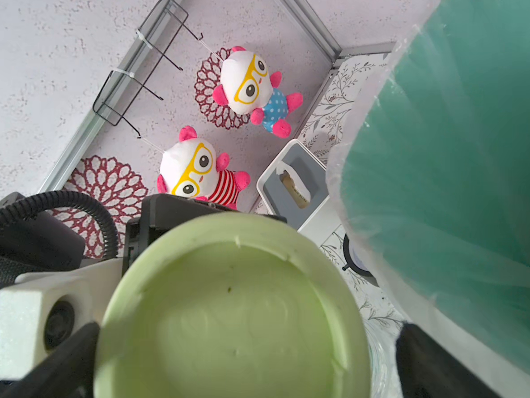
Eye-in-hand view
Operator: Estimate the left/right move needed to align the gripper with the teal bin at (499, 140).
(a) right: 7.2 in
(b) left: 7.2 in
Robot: a
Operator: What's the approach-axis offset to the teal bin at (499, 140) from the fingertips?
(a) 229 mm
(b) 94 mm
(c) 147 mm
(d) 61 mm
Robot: c
